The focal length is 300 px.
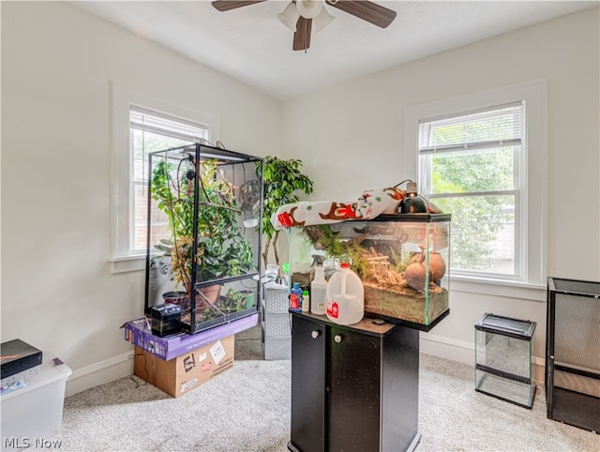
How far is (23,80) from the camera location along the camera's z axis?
1.83 m

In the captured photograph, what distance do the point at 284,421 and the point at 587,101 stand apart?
9.52 feet

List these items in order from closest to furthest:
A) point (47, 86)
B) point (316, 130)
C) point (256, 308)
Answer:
1. point (47, 86)
2. point (256, 308)
3. point (316, 130)

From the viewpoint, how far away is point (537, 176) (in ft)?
7.29

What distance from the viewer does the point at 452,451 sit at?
1.58 m

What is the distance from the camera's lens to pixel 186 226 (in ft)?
7.28

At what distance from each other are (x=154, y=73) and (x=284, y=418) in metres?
2.73

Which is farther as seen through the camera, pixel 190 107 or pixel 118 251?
pixel 190 107

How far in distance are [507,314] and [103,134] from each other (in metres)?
3.35

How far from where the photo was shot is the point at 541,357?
87.8 inches

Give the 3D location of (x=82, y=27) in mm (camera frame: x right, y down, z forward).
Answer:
(-1498, -1363, 2066)

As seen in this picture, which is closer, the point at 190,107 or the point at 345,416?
the point at 345,416

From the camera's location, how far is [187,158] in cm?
223

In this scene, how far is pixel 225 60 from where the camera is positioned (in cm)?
276

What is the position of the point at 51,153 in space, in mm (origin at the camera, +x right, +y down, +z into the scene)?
(-1602, -468, 1936)

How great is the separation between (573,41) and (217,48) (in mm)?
2663

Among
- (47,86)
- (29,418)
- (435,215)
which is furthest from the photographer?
(47,86)

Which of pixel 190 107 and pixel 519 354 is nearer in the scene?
pixel 519 354

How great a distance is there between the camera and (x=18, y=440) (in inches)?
59.7

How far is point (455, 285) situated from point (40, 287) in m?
3.07

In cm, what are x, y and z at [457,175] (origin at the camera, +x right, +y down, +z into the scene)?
(137, -43, 260)

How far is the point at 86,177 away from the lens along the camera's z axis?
2102mm

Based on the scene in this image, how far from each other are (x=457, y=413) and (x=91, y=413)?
2.30 meters
